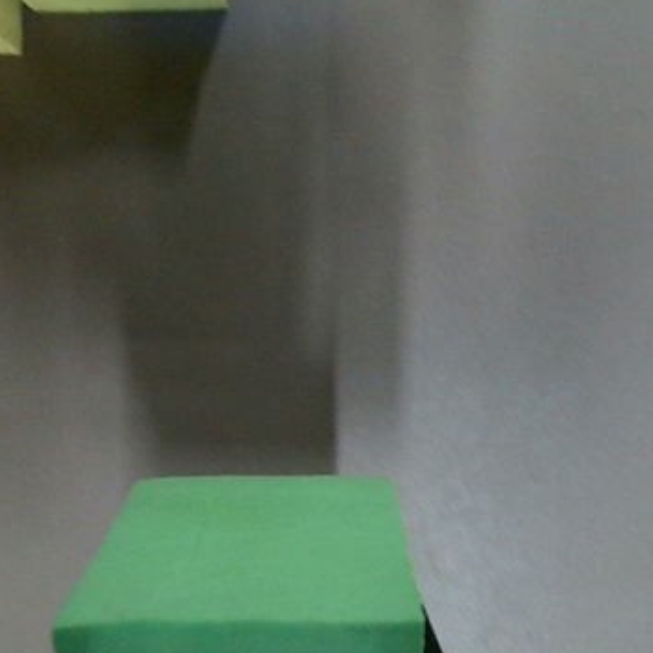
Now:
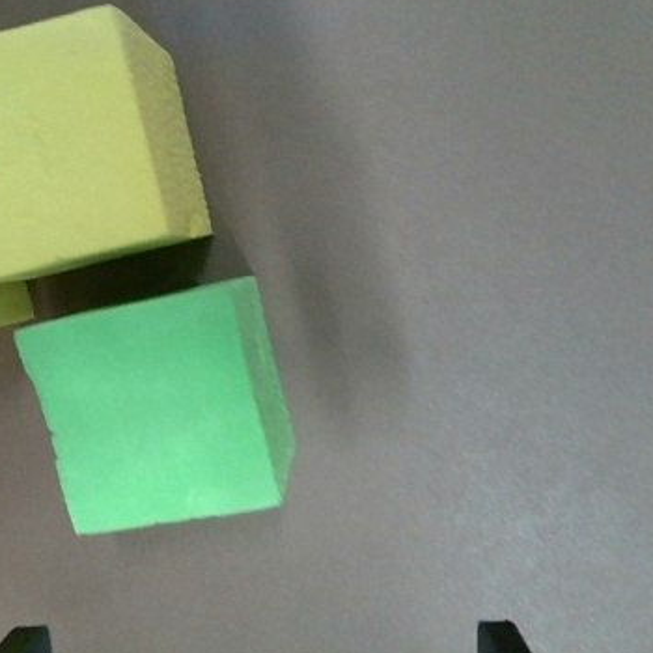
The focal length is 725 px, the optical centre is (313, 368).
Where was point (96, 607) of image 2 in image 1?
[6, 385]
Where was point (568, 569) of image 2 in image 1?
[508, 453]
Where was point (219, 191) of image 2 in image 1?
out of view
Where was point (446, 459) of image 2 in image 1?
[410, 305]
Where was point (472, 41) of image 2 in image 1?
out of view
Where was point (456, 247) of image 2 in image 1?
[467, 83]
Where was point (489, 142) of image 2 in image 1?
out of view
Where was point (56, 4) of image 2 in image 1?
out of view
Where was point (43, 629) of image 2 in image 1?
on the gripper
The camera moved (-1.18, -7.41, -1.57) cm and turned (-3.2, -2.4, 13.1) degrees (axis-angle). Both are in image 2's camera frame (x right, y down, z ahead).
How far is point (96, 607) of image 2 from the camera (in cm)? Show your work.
Match in image 1: (6, 385)
Lens distortion: small
Without the rotation = (6, 385) rotated by (3.2, 2.4, -13.1) degrees = (49, 409)
Parallax in y = 409 - 607 = -198 px
Pixels from centre = 409 - 368 = 41 px
Depth = (focal length * move down - pixels from centre * move ahead) / parallax = (725 * (-7.41) - 41 * (-1.57)) / (-198) = (-5372.25 - (-64.37)) / (-198) = -5307.88 / (-198) = 26.8 cm
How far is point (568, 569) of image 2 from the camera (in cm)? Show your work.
Match in image 1: (508, 453)
Lens distortion: small
Without the rotation = (508, 453) rotated by (3.2, 2.4, -13.1) degrees = (550, 363)
Parallax in y = 363 - 569 = -206 px
Pixels from centre = 363 - 368 = -5 px
Depth = (focal length * move down - pixels from centre * move ahead) / parallax = (725 * (-7.41) - (-5) * (-1.57)) / (-206) = (-5372.25 - 7.85) / (-206) = -5380.1 / (-206) = 26.1 cm
